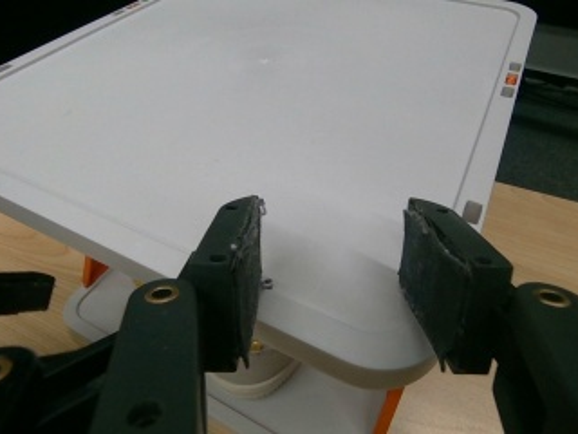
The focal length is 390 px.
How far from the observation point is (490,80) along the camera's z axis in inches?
7.15

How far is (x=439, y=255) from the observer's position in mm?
76

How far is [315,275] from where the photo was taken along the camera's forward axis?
4.43 inches

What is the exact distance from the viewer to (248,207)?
0.300ft

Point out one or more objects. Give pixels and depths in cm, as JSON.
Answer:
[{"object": "top shelf", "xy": [217, 116], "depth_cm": 17.2}]

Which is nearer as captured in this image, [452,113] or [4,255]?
[452,113]

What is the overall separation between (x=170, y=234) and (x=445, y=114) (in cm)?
12.1

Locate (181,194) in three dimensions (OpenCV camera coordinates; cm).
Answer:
(-3.8, -0.8, 13.9)

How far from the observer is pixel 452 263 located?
0.233 feet

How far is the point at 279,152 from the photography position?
15.3 cm

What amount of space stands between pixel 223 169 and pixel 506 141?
1554mm

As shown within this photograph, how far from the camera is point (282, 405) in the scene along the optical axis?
238 millimetres

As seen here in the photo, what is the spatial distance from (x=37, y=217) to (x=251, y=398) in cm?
16.8

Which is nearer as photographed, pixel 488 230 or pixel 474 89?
pixel 474 89

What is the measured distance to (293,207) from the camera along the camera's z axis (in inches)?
5.20

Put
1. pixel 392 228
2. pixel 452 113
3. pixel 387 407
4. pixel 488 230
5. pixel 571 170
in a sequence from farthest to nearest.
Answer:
pixel 571 170 > pixel 488 230 > pixel 387 407 > pixel 452 113 > pixel 392 228

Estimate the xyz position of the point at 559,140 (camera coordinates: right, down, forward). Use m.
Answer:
(1.006, -0.286, 1.422)

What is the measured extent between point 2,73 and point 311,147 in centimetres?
17.3
